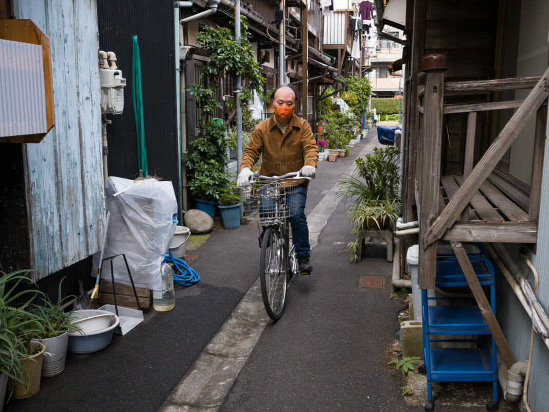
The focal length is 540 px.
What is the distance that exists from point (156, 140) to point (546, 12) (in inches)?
195

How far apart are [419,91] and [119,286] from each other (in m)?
3.37

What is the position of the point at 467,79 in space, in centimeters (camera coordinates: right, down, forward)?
(209, -137, 586)

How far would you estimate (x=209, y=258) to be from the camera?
7228mm

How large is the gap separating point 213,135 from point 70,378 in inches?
210

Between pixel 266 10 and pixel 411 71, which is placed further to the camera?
pixel 266 10

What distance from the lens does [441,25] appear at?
5.70 meters

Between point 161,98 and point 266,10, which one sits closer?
point 161,98

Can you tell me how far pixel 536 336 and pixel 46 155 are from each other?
12.0 feet

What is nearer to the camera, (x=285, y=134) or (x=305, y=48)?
(x=285, y=134)

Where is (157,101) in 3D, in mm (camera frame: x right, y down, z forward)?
(-1603, -1430, 7448)

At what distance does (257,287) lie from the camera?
618 centimetres

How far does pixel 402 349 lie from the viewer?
4362 millimetres

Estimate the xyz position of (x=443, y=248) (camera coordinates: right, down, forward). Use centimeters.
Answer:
(137, 35, 441)

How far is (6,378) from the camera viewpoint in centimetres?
349

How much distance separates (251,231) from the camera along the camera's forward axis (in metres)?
8.65

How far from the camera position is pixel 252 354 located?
14.9 ft

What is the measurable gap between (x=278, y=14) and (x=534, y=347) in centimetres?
1195

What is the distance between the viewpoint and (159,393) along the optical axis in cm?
391

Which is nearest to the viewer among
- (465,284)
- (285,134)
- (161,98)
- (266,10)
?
(465,284)

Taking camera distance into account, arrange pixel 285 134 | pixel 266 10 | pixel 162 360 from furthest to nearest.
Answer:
pixel 266 10
pixel 285 134
pixel 162 360

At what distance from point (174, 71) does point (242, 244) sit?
2742mm

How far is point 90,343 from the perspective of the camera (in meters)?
4.41
